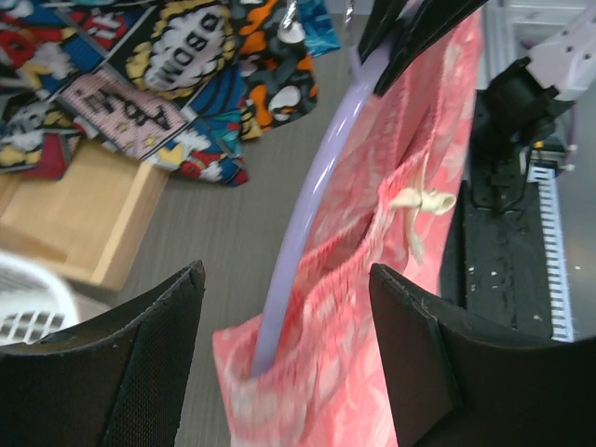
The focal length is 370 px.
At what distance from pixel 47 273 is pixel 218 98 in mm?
305

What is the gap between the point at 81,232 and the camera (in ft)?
1.722

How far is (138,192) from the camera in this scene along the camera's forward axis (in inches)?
19.30

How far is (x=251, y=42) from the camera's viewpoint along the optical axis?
0.499 meters

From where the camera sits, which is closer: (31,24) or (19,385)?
(19,385)

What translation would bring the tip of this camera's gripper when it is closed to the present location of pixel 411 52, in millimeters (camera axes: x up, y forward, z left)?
(101, 25, -57)

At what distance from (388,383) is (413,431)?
23mm

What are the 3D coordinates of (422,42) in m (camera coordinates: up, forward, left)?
(0.085, 0.169, -0.058)

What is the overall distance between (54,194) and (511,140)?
25.44 inches

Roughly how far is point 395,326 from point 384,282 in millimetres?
17

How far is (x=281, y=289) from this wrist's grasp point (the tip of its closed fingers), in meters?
0.019

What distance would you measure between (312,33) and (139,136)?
1.116 ft

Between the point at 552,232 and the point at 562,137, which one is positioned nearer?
the point at 552,232

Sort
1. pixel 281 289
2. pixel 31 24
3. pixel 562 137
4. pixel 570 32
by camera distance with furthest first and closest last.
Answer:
1. pixel 562 137
2. pixel 31 24
3. pixel 570 32
4. pixel 281 289

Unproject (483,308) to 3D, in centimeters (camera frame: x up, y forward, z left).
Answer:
(-10.7, 46.5, -23.7)

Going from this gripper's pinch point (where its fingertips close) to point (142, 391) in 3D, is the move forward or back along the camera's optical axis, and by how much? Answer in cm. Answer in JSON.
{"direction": "back", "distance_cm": 6.3}

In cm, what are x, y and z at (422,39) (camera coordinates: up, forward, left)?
(8.6, 16.8, -5.7)

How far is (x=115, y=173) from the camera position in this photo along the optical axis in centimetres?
55.7

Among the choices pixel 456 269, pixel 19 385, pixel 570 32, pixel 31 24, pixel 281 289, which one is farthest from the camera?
pixel 456 269

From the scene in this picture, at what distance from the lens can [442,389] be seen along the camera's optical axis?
3.14 inches

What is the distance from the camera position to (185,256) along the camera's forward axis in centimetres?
50.9

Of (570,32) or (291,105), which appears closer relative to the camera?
(570,32)

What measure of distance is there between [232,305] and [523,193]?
16.81 inches

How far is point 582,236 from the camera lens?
49.1 centimetres

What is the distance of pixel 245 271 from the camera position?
19.58 inches

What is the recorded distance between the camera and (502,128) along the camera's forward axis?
0.442 metres

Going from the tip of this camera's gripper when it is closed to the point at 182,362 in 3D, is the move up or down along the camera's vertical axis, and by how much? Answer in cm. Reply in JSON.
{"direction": "down", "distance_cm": 2.6}
